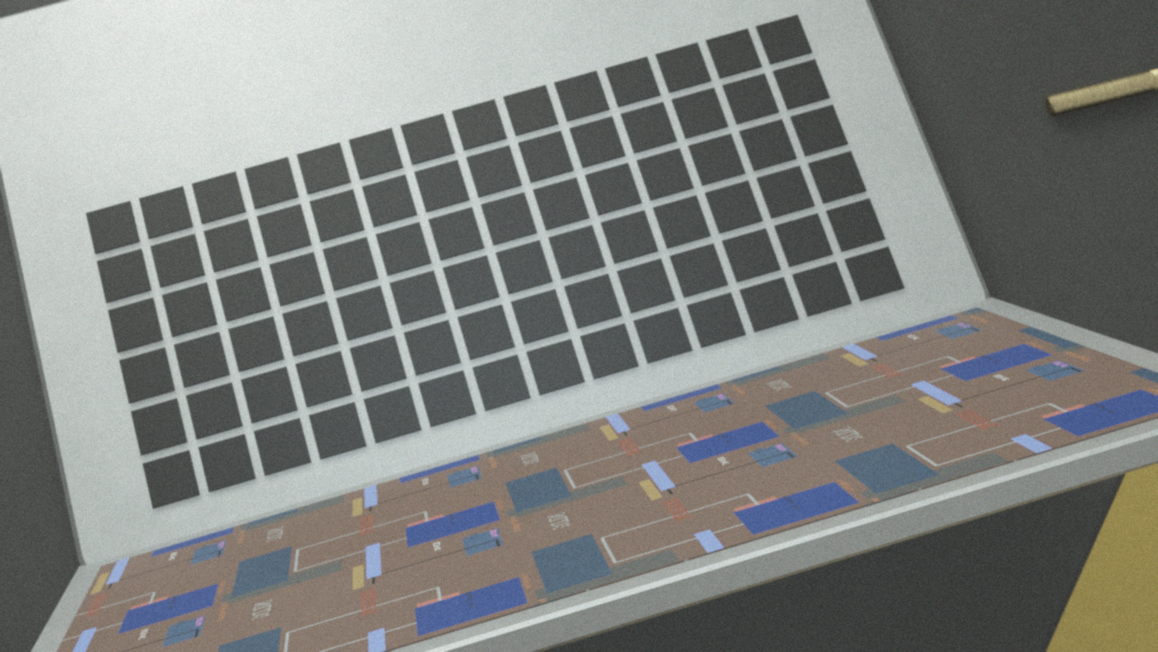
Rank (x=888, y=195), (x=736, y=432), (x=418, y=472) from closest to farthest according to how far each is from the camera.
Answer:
(x=736, y=432), (x=418, y=472), (x=888, y=195)

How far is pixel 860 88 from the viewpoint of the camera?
25.61 inches

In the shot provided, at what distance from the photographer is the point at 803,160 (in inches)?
25.25

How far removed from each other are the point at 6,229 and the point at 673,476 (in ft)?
0.932

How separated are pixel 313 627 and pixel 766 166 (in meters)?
0.262

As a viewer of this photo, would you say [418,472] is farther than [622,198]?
No

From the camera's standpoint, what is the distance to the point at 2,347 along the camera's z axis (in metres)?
0.636

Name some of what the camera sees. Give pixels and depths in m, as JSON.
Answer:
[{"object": "laptop", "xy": [505, 317], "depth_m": 0.622}]

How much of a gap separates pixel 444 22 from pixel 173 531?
207 millimetres

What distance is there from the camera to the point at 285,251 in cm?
63.2

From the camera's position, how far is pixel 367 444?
0.609m

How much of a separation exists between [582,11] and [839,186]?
114 millimetres

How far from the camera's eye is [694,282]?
625 millimetres

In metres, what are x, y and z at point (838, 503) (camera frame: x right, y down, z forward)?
(0.062, 0.043, 0.438)

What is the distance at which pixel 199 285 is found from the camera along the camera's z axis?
0.629 meters

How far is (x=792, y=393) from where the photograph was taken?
1.845 ft

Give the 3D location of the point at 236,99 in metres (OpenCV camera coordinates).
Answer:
(-0.122, -0.081, 0.654)
